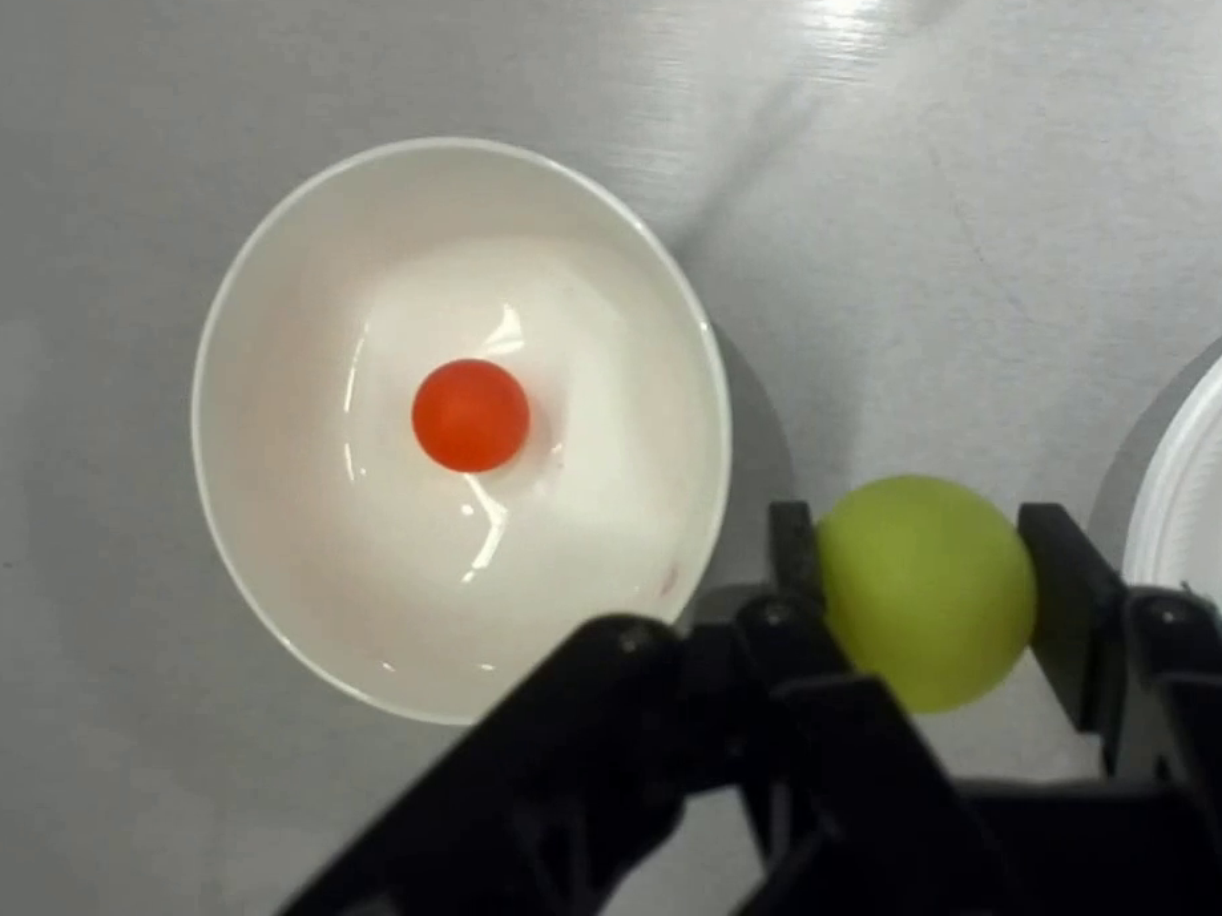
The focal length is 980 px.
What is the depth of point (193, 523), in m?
0.403
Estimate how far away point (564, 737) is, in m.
0.101
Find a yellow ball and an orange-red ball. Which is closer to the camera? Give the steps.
Yellow ball: at (927, 598), depth ≈ 15.2 cm
Orange-red ball: at (472, 415), depth ≈ 32.8 cm
Compare the depths: 15.2 < 32.8
Closer: yellow ball
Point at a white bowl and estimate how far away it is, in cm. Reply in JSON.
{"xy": [632, 359], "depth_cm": 34.1}
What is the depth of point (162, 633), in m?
0.411
